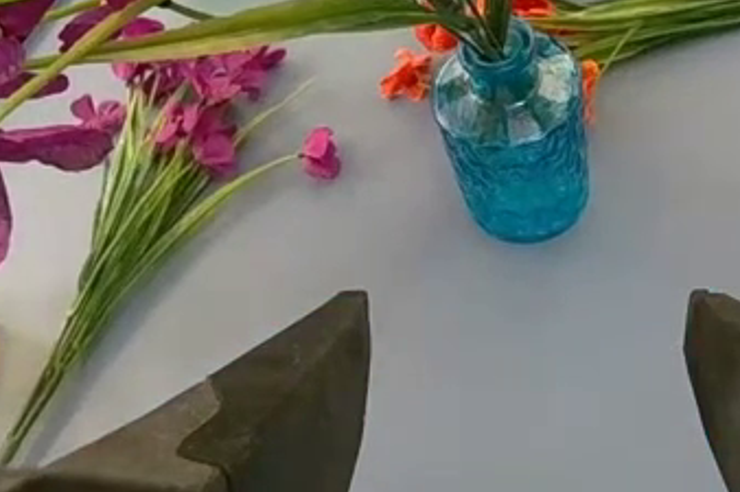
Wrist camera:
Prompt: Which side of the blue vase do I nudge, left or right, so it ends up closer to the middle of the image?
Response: right

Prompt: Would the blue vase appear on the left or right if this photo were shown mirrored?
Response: left

